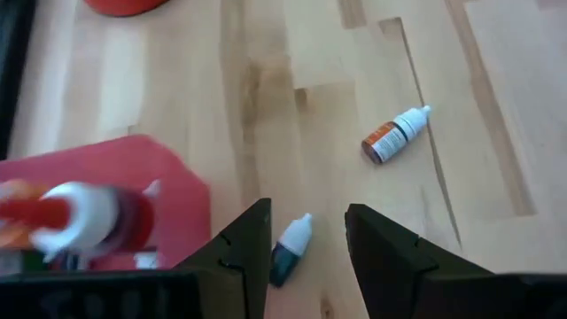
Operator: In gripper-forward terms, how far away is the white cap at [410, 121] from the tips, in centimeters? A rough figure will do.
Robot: Something like 8 centimeters.
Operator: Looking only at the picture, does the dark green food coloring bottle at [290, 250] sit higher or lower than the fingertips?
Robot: In the picture, the dark green food coloring bottle at [290, 250] appears lower than the fingertips.
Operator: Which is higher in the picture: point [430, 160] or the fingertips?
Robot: Point [430, 160] is higher in the picture.
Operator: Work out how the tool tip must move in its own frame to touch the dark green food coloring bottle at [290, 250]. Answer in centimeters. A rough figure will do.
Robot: Go 1 centimeter to the left, 6 centimeters down and 5 centimeters forward.
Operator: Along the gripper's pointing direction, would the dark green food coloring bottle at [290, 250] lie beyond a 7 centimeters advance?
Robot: no
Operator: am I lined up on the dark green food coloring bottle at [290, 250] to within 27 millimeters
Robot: no
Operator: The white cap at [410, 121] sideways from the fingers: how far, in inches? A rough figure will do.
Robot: About 3 inches to the right.
